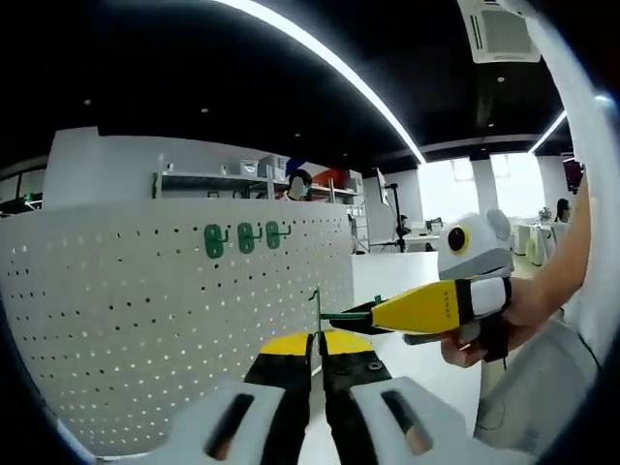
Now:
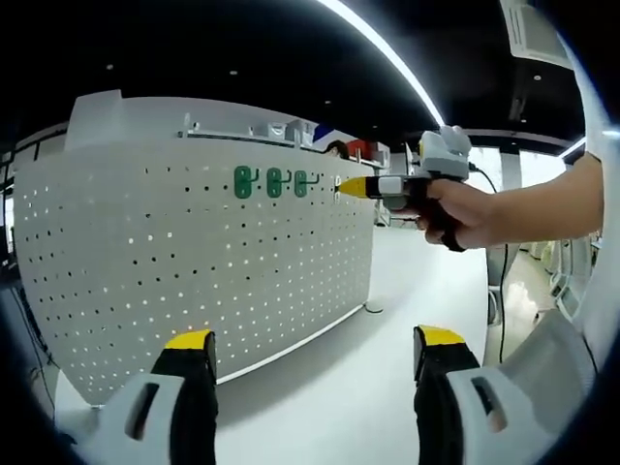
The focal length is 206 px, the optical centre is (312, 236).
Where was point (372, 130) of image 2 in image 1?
[343, 158]
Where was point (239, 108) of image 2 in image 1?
[212, 146]
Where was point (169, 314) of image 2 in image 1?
[157, 375]
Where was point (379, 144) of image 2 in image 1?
[351, 172]
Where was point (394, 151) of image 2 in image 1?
[366, 176]
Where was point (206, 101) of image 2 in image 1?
[179, 140]
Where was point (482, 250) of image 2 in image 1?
hidden
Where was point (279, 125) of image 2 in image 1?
[251, 162]
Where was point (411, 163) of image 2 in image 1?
[384, 187]
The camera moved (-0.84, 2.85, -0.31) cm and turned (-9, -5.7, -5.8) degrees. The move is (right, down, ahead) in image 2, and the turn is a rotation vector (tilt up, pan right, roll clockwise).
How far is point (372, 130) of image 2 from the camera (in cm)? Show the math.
Match in image 1: (343, 158)
Lens distortion: too large to triangulate
Depth by eye ~ 417.4 cm
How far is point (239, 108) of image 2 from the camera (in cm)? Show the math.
Match in image 1: (212, 146)
Lens distortion: too large to triangulate
Depth by eye ~ 246.5 cm
